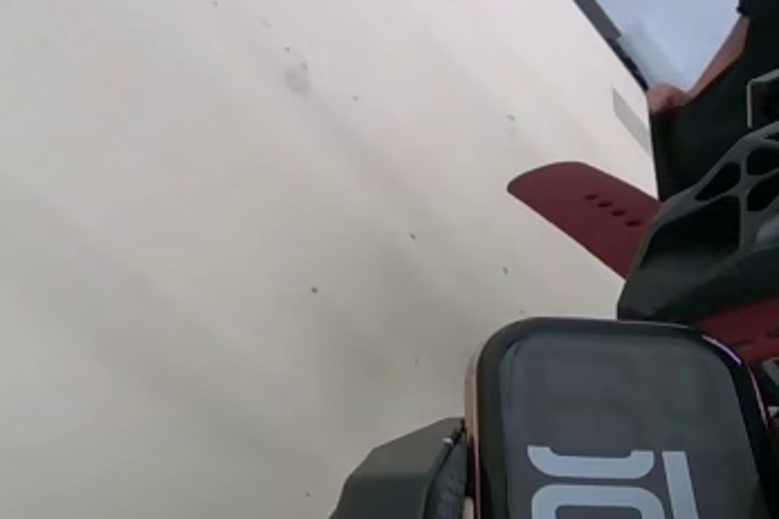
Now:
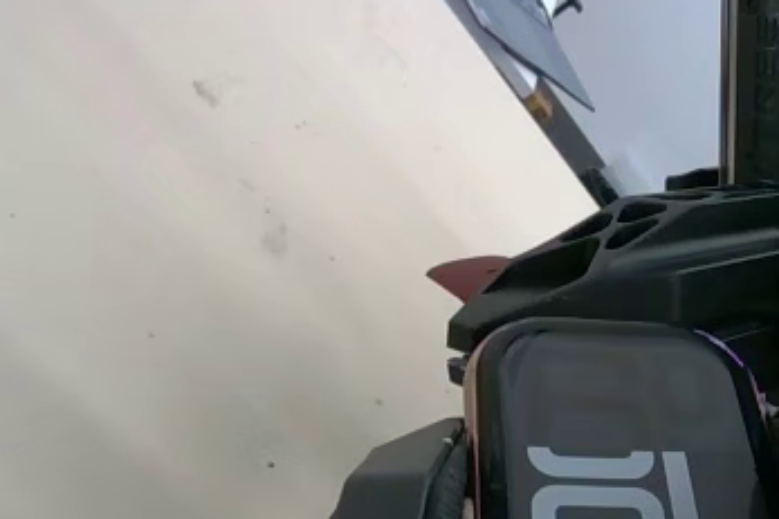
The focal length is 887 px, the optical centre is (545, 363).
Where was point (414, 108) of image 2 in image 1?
out of view
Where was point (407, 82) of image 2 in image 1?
out of view
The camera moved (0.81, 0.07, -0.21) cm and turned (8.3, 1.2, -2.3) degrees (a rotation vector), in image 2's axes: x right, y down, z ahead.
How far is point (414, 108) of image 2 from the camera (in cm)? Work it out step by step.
In image 1: out of view, so can't triangulate
Estimated depth ≈ 43.8 cm
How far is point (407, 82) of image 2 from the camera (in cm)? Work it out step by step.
In image 1: out of view, so can't triangulate
Estimated depth ≈ 45.4 cm
